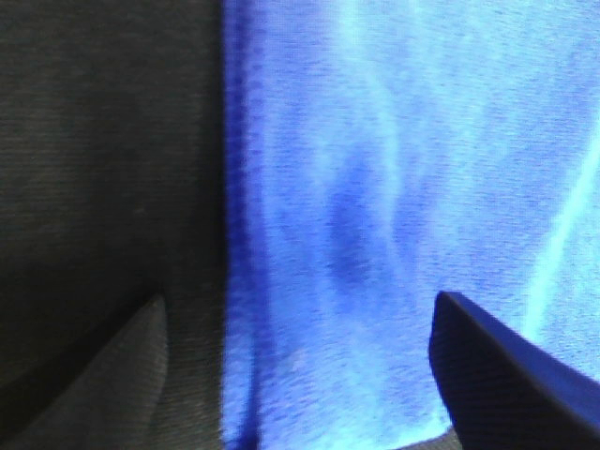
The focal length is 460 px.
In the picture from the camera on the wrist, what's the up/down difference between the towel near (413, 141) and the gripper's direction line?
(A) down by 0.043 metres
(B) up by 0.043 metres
B
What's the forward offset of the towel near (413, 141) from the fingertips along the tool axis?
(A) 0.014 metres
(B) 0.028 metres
B
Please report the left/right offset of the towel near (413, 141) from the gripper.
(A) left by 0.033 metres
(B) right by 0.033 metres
B
